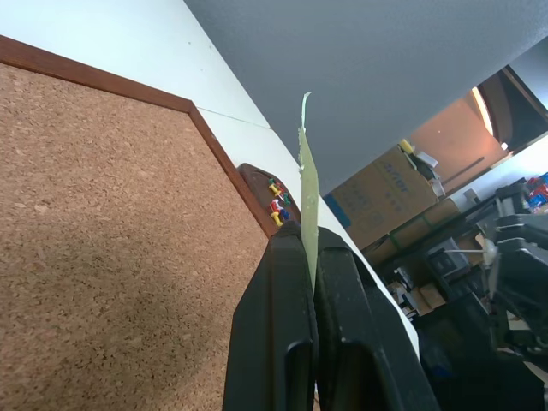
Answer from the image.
which of the point at [233, 127] and the point at [309, 31] does the camera see from farther away
Answer:
the point at [309, 31]
What distance is the point at [139, 259] from the camera at? Give it in cm.
Answer:
15.0cm
The point at [368, 308] is how far from the camera? Give it in cm.
Answer:
6.1cm
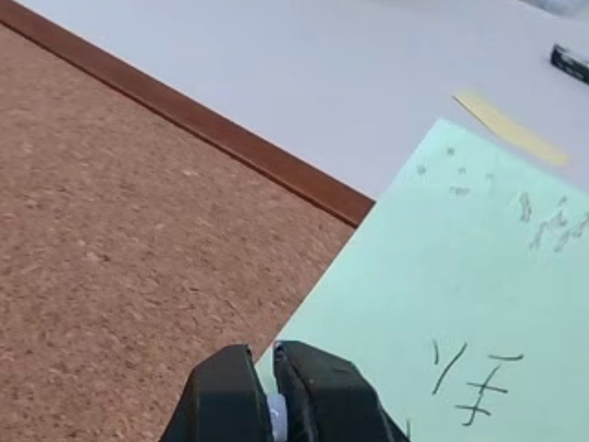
which of the green note seen at [514, 339] and the point at [8, 426] does the camera see from farther away
Answer:
the point at [8, 426]
What distance is the point at [450, 262] from the camera at? Give it in cm.
Answer:
12.5cm
The point at [554, 365] is how far from the camera? Give it in cm.
Answer:
11.8cm
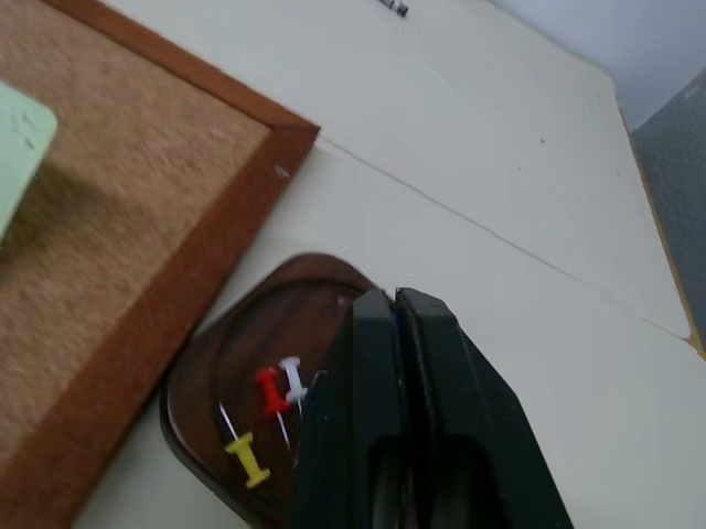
What distance is the point at [73, 136] from the camera at? Give it in cm.
Answer:
15.2cm
The tray seen at [238, 369] is how far from the camera? Give it in cm.
Answer:
13.3cm
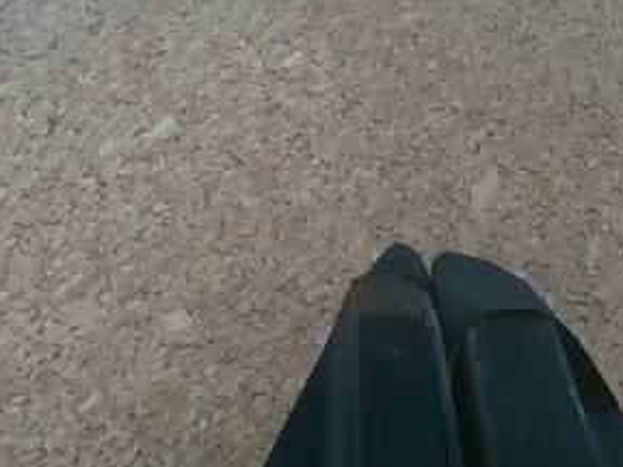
What distance is the point at [208, 403] from the camera at? Give it in cm.
Answer:
9.9cm
The point at [48, 221] is how far from the camera? Give it in cm.
Answer:
11.8cm
